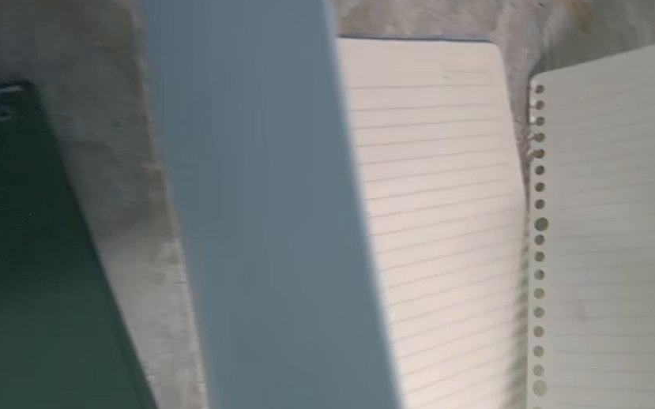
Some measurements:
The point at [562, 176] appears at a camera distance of 29.0cm.
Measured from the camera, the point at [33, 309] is 20.0cm away.
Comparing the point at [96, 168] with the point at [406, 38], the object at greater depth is the point at [406, 38].
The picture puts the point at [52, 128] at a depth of 21.2cm.
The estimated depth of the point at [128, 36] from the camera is 22.7cm.
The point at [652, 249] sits 24.5cm from the camera.
